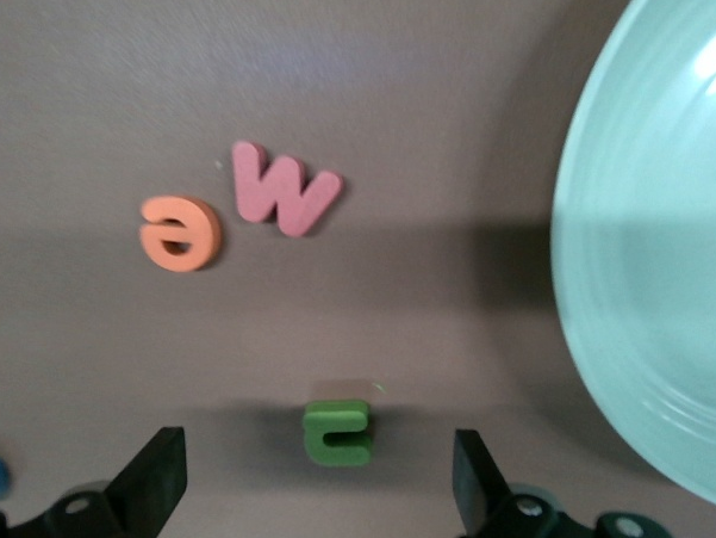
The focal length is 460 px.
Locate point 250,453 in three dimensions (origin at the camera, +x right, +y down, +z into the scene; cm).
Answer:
(-4.3, 7.3, 18.1)

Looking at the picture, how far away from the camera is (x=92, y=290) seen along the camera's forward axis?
170mm

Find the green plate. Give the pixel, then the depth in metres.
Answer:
(661,272), 0.147 metres

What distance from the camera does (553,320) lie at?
15.9 cm

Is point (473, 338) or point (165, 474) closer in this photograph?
point (165, 474)

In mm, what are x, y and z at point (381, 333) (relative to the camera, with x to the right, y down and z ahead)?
(8, 23, 165)

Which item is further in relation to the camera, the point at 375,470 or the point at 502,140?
the point at 375,470

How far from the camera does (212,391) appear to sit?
0.18 m

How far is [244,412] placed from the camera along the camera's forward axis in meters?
0.18

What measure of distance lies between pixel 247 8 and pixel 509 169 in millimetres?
97

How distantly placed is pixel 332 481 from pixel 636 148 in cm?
15.8

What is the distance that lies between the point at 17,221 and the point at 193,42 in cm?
9.2

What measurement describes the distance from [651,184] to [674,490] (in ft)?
0.38

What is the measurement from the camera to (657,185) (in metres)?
0.14

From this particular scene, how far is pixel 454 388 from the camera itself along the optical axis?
0.550 feet

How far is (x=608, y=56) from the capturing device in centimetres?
11.5

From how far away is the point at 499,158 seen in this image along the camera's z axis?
148 millimetres
